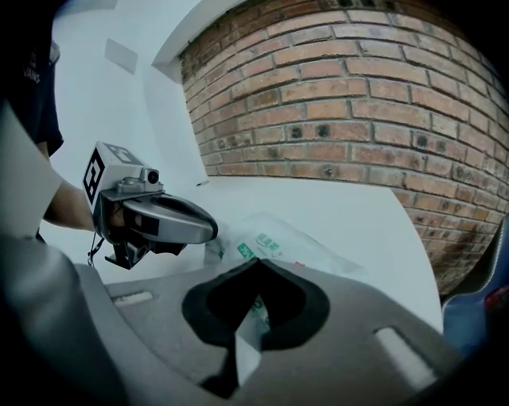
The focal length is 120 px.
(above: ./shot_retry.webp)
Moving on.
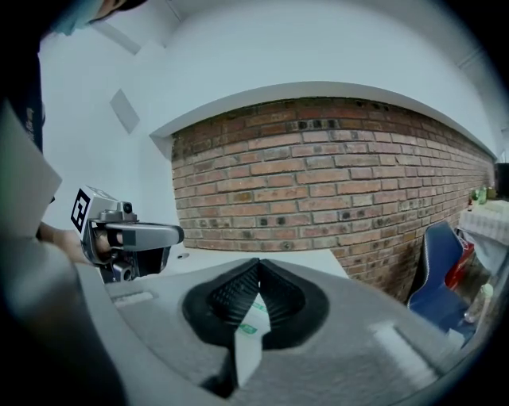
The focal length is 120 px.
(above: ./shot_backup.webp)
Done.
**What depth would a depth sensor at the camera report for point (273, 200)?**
0.523 meters

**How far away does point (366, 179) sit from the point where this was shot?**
0.430 meters

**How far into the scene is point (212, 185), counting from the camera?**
0.579 meters

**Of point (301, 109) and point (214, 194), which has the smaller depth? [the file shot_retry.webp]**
point (301, 109)

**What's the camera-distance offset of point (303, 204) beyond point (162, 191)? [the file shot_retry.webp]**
0.126 meters

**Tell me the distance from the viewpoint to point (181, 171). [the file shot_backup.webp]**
0.618 meters

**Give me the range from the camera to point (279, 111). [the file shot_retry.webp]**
0.317 meters

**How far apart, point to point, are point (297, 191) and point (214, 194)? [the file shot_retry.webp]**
0.291 meters

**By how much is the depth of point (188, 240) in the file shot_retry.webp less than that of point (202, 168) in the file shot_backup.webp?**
0.471 meters

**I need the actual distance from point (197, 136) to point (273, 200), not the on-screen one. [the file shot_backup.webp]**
0.533 meters

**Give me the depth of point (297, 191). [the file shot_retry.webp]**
0.346 meters

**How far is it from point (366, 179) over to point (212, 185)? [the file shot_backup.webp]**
0.730 meters

